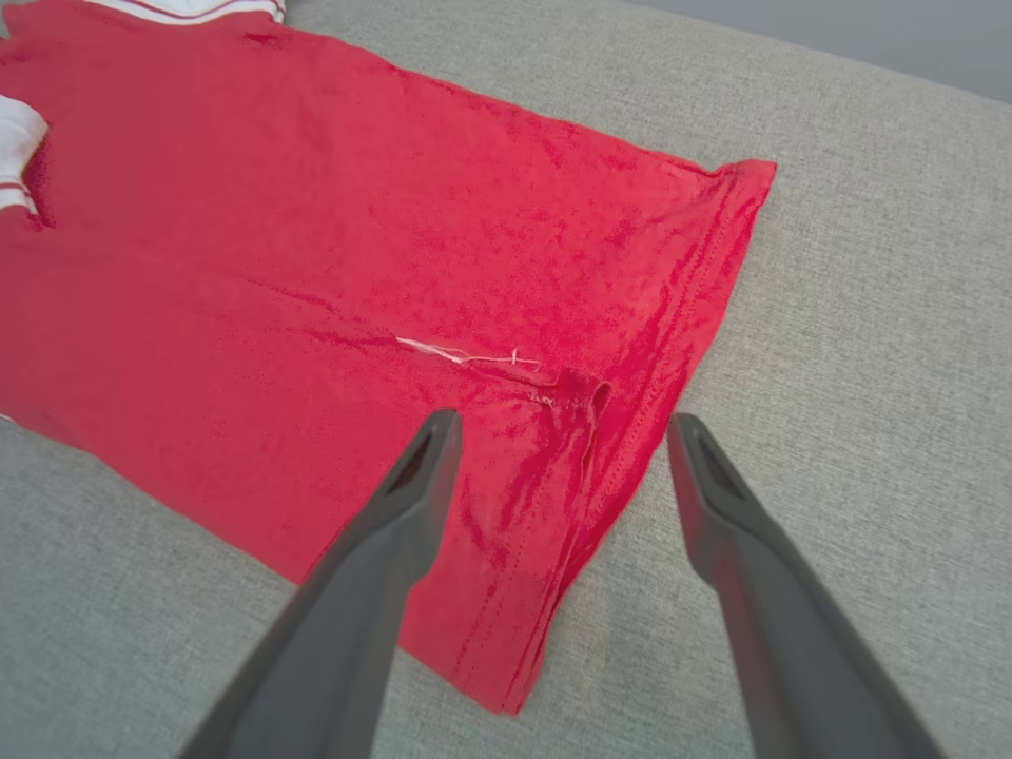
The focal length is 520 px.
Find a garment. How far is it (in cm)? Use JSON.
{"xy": [314, 249], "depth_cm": 22.9}
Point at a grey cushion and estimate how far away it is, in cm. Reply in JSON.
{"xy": [955, 391], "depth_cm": 20.2}
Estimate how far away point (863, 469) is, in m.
0.192
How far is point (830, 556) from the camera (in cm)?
18.3
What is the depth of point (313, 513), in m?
0.191
